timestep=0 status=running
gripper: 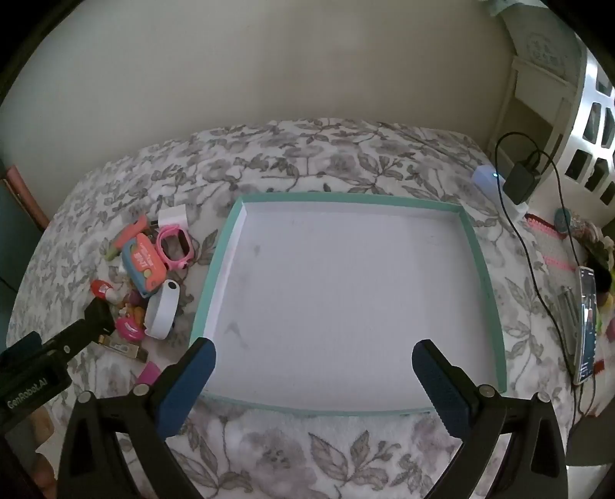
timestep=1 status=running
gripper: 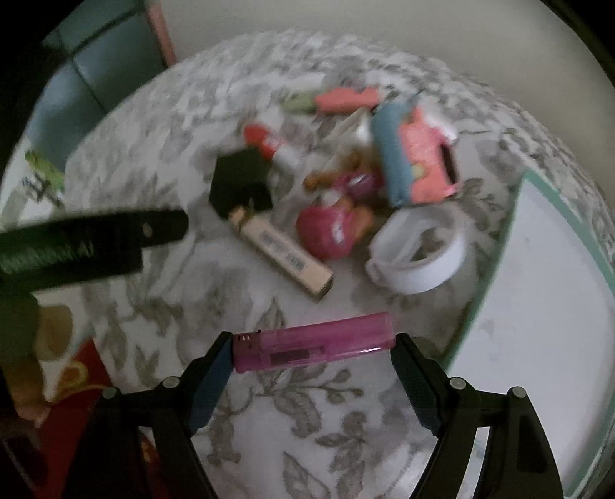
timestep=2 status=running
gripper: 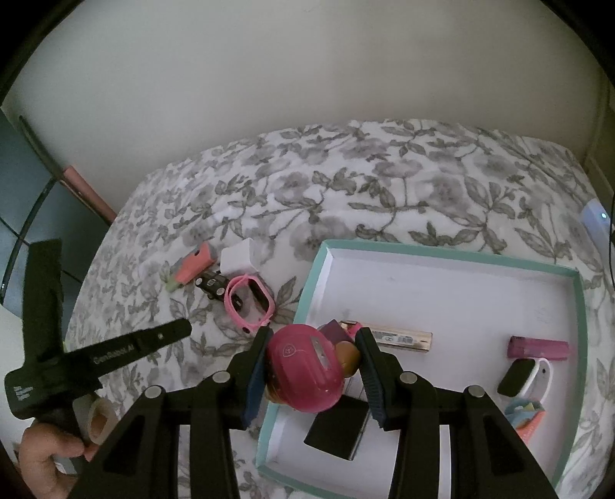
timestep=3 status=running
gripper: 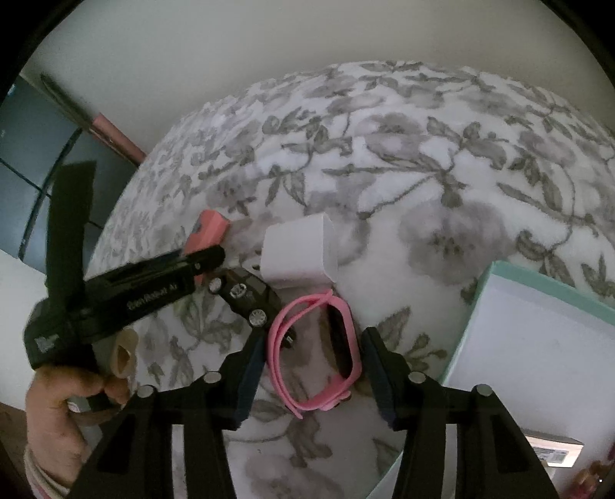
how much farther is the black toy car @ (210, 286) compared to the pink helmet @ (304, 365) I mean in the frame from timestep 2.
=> That's about 6.7 in.
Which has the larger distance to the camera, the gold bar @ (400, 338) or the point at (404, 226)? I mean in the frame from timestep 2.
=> It would be the point at (404, 226).
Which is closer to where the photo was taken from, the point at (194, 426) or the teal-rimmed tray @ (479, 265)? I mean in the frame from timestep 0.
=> The point at (194, 426), I think.
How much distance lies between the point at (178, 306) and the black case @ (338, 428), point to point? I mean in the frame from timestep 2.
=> It comes to 10.6 in.
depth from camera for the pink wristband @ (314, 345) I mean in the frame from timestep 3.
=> 5.5 in.
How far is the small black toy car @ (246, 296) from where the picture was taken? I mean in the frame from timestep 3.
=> Looks like 5.4 in.
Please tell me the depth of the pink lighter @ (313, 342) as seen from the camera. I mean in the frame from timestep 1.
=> 4.2 in from the camera.
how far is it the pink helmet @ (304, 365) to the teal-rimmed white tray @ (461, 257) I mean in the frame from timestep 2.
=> About 7.2 in apart.
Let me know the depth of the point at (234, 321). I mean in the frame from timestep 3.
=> Roughly 6.7 in.
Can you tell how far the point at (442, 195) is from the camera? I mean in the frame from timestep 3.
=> Depth: 5.0 in.
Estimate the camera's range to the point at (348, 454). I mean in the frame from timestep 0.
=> Roughly 6.2 in.
